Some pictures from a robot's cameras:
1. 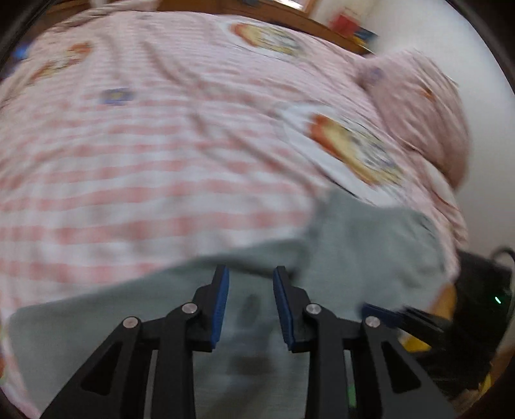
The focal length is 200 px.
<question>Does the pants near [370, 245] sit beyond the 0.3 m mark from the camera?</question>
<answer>No.</answer>
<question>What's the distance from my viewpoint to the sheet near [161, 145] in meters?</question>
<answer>The sheet near [161, 145] sits about 0.19 m away.</answer>
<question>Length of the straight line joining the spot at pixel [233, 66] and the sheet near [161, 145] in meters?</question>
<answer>It's about 0.30 m.</answer>
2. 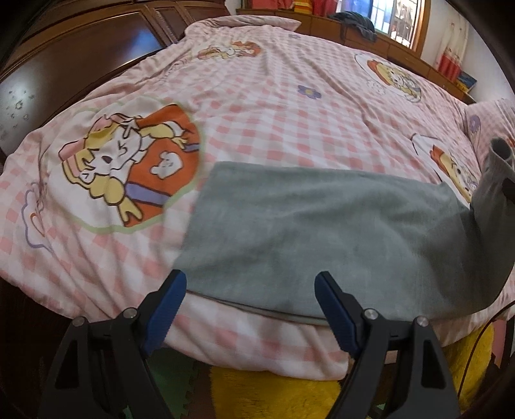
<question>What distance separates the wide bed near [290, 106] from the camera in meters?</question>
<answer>About 0.30 m.</answer>
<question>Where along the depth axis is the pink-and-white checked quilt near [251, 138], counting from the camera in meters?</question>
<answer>0.24 m from the camera.</answer>
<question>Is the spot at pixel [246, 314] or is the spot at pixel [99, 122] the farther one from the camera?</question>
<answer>The spot at pixel [99, 122].</answer>
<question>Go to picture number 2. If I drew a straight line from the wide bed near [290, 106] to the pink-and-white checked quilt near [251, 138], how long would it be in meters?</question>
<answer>Estimated: 0.13 m.</answer>
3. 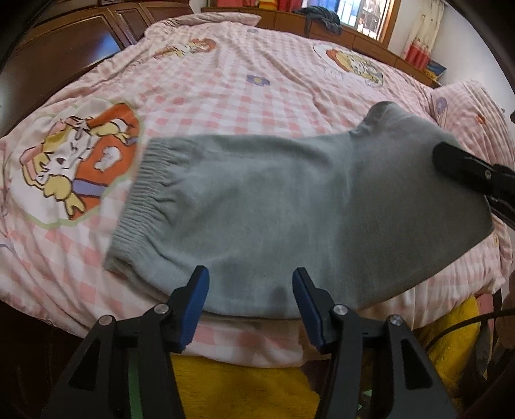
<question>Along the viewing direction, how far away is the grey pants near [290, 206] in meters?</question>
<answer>The camera is 0.16 m from the grey pants near [290, 206].</answer>
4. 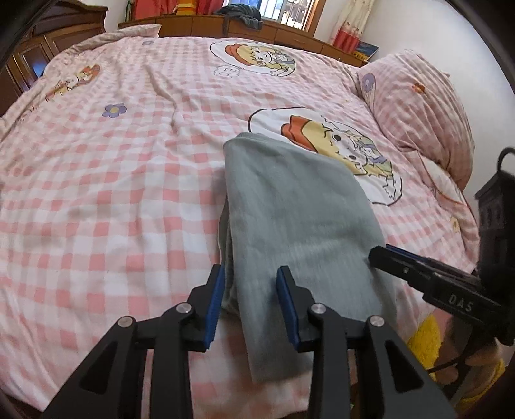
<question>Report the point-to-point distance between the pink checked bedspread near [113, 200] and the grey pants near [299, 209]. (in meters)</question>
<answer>Close to 0.18 m.</answer>
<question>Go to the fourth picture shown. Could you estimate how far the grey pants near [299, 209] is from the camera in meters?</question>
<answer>Maybe 0.16 m.</answer>
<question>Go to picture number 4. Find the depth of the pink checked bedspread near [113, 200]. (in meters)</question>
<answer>The camera is 0.16 m from the pink checked bedspread near [113, 200].</answer>
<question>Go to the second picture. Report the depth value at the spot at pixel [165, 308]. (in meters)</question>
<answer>It's roughly 0.08 m from the lens.</answer>
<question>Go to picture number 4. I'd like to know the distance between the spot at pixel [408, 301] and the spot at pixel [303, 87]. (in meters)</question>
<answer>I'd say 0.66 m.</answer>
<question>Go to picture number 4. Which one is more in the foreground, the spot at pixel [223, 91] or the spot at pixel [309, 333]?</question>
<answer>The spot at pixel [309, 333] is nearer.</answer>
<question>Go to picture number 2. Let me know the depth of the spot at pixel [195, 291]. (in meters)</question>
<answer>Approximately 0.15 m.</answer>
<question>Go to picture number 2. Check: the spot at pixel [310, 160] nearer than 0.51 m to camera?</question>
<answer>Yes.</answer>
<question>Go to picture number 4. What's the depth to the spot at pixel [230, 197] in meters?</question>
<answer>Approximately 0.15 m.</answer>
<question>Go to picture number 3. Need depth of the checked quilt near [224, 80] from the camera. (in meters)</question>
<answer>The depth is 0.33 m.</answer>
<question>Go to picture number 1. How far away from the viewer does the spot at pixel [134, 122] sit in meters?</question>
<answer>Its depth is about 0.20 m.</answer>
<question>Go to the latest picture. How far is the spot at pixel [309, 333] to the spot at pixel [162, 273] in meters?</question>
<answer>Straight line: 0.11 m.</answer>
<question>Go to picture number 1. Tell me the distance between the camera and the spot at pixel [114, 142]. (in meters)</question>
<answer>Looks like 0.17 m.</answer>
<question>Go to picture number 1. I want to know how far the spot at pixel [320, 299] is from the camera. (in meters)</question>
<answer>I'd say 0.14 m.</answer>
